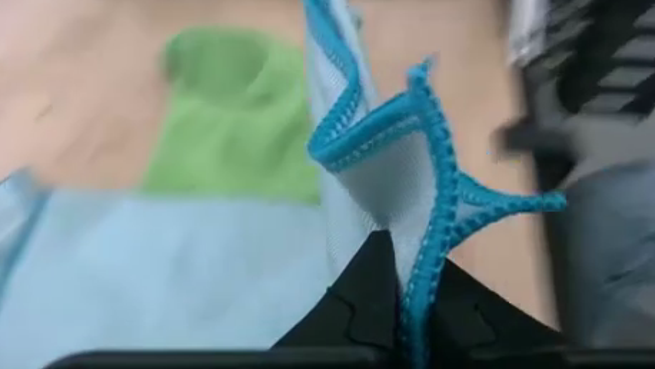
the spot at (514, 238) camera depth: 11.6 in
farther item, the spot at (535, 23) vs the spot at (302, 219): the spot at (535, 23)
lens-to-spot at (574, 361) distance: 1.4 in
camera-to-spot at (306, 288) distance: 10.7 in
